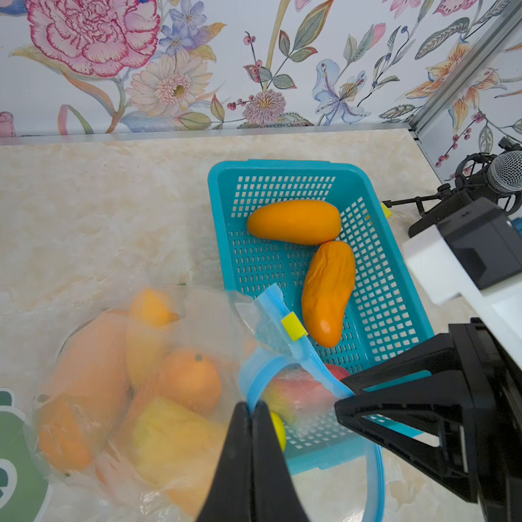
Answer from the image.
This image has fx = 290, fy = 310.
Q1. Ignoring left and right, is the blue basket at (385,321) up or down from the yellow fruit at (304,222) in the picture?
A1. down

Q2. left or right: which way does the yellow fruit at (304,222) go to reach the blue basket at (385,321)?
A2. right

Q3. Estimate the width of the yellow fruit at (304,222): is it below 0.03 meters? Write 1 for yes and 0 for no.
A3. 0

